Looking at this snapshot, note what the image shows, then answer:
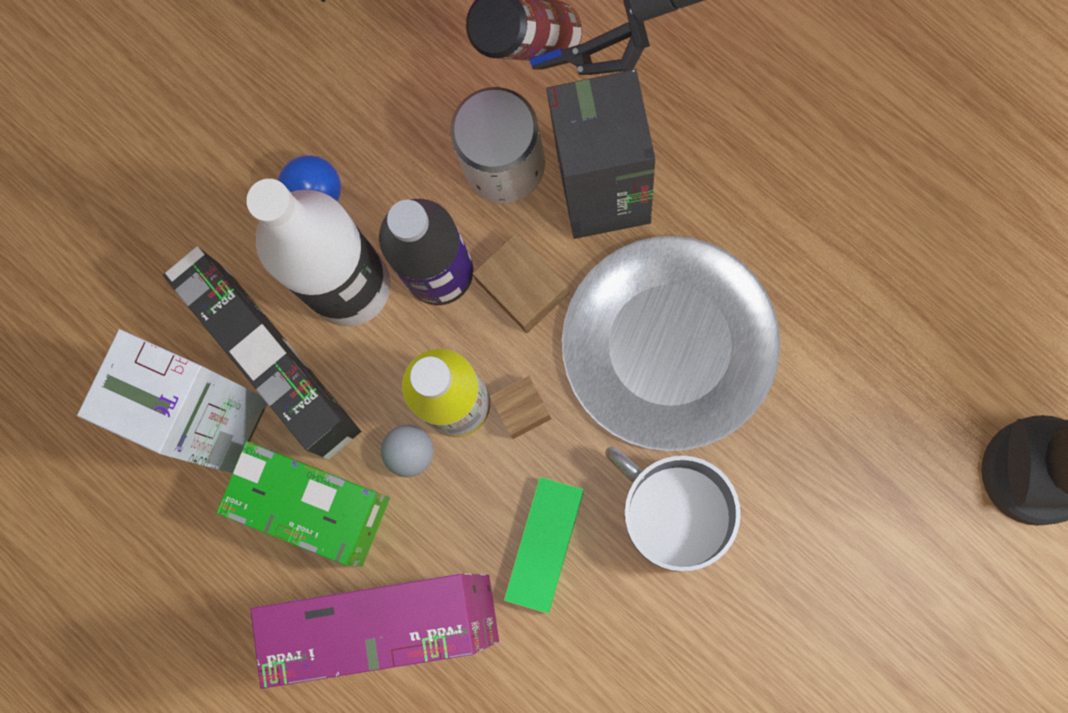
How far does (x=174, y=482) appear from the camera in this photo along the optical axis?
4.279ft

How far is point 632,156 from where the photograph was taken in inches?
43.64

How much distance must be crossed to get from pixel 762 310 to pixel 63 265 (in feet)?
2.073

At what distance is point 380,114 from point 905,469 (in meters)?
0.565

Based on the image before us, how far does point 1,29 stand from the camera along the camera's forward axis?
4.524 feet

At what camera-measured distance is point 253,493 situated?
1.221 metres

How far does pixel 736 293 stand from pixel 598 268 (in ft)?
0.402

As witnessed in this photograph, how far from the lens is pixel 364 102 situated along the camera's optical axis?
1.346 meters

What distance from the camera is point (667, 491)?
1272 mm

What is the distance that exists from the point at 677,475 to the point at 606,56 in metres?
0.386

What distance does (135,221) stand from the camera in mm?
1343

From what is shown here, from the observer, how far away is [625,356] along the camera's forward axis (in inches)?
50.87

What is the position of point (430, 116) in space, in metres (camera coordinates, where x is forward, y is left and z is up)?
(1.340, 0.094, 0.219)

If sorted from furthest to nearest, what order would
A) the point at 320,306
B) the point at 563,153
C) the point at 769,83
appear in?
the point at 769,83
the point at 320,306
the point at 563,153

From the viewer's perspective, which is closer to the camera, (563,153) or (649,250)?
(563,153)

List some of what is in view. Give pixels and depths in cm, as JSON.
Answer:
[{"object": "can", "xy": [498, 144], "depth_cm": 121.8}]

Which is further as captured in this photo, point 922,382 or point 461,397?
point 922,382

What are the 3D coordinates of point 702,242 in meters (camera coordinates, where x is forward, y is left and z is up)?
(1.289, -0.147, 0.100)
